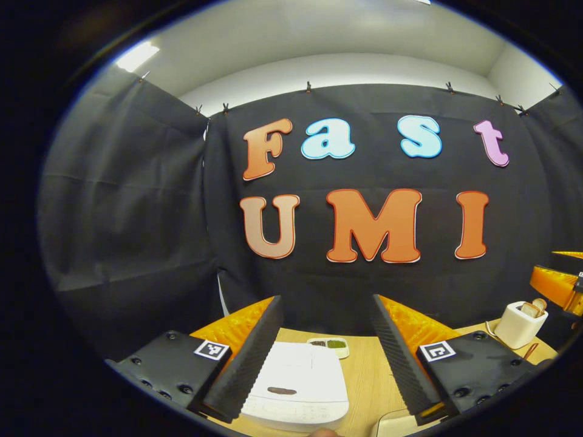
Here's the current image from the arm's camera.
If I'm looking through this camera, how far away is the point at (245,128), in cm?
86.7 cm.
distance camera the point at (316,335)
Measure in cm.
64.9 cm.
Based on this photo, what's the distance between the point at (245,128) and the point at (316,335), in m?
1.120 m.
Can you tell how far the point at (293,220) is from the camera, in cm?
72.2 cm.
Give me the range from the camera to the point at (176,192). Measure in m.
0.810 m.
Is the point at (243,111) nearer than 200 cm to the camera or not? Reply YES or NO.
YES.
